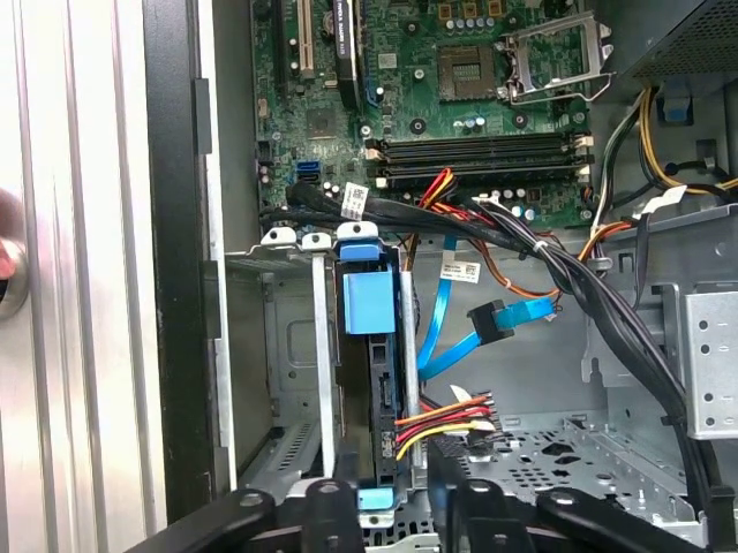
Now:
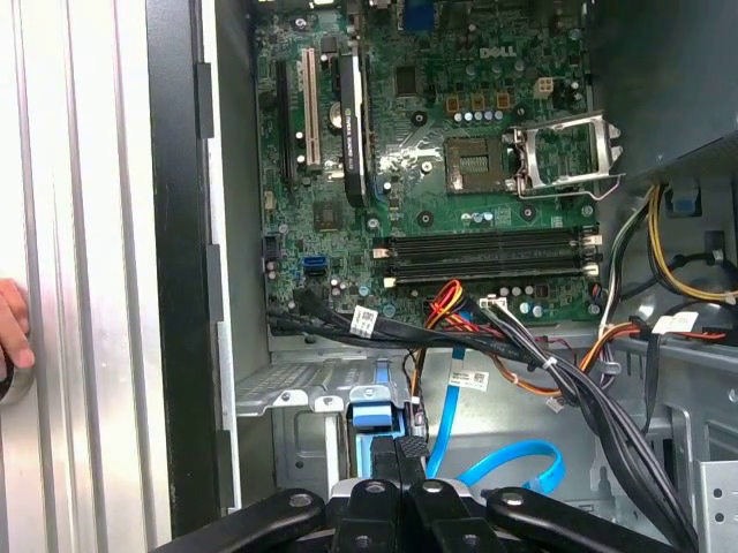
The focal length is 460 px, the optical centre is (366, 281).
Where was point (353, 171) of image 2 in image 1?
[344, 56]
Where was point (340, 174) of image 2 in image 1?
[333, 82]
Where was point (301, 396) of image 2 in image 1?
[289, 233]
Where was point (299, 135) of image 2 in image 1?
[292, 41]
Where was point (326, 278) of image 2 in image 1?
[319, 184]
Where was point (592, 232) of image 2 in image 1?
[583, 135]
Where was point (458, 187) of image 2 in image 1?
[450, 94]
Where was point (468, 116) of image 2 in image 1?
[460, 24]
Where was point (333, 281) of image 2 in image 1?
[326, 184]
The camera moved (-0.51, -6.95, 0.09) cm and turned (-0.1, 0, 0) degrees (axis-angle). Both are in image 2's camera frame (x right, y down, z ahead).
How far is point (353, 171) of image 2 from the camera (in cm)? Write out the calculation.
Match in image 1: (344, 56)
Lens distortion: small
Corrected for the turn = (344, 56) rotated by (0.1, 0, 0) degrees = (344, 55)
Shift in y = 55 - 171 = -116 px
Pixels from centre = 55 - 281 = -226 px
Depth = (focal length * move down - pixels from centre * move ahead) / shift = (460 * (-6.95) - (-226) * 0.09) / (-116) = (-3197 - (-20.34)) / (-116) = -3176.66 / (-116) = 27.4 cm
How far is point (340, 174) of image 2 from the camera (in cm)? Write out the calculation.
Match in image 1: (333, 82)
Lens distortion: small
Corrected for the turn = (333, 82) rotated by (0.1, 0, 0) degrees = (333, 81)
Shift in y = 81 - 174 = -93 px
Pixels from centre = 81 - 281 = -200 px
Depth = (focal length * move down - pixels from centre * move ahead) / shift = (460 * (-6.95) - (-200) * 0.09) / (-93) = (-3197 - (-18)) / (-93) = -3179 / (-93) = 34.2 cm
